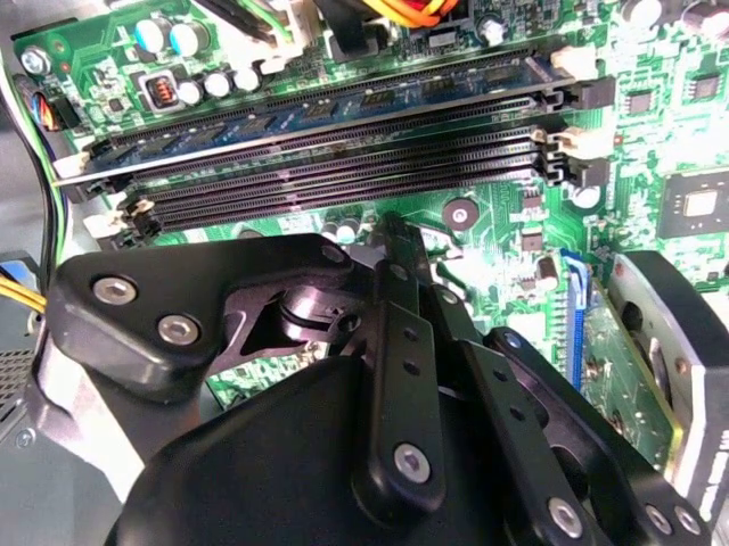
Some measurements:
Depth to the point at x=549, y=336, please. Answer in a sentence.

Seen from the camera, the point at x=549, y=336 lies at a depth of 17.4 cm.

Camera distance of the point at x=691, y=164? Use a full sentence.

The camera's distance to the point at x=691, y=164 comes out to 13.0 cm.

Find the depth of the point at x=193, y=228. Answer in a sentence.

The distance from the camera to the point at x=193, y=228 is 16.1 cm.

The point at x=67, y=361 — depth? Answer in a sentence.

Along the camera's viewing axis, the point at x=67, y=361 is 6.9 cm out.

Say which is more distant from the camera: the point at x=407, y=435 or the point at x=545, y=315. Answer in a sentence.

Comparing how far the point at x=407, y=435 and the point at x=545, y=315 are from the camera, the farther is the point at x=545, y=315.

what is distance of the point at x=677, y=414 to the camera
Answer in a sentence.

The z-distance from the camera to the point at x=677, y=414 is 10.0 cm.

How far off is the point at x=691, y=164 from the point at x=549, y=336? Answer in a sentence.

As the crow flies, the point at x=549, y=336 to the point at x=691, y=164 is 7.5 cm.

